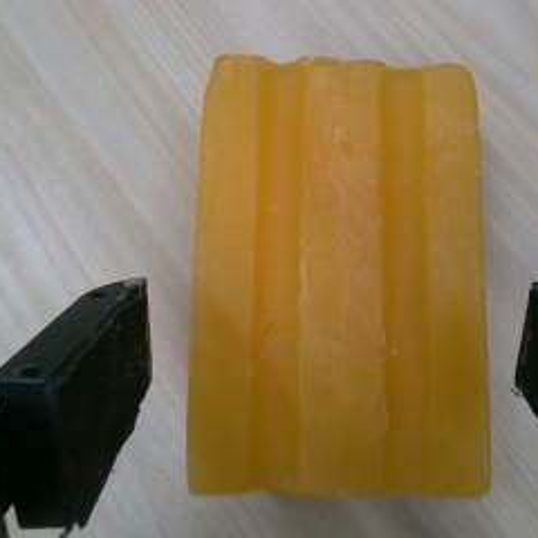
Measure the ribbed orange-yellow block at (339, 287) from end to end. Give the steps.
True size ≈ 10.4 cm
Edges: (339, 63), (339, 494)
Size in pixels = 494 − 63 = 431 px
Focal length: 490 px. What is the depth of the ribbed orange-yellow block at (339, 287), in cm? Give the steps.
Distance from the camera = focal length × true size ÷ size in pixels = 490 × 10.4 ÷ 431 = 11.8 cm
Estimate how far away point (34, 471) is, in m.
0.066
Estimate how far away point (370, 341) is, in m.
0.114
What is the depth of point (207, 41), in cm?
15.3
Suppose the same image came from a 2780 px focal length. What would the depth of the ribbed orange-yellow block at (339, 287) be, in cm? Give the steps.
Distance from the camera = focal length × true size ÷ size in pixels = 2780 × 10.4 ÷ 431 = 67.1 cm
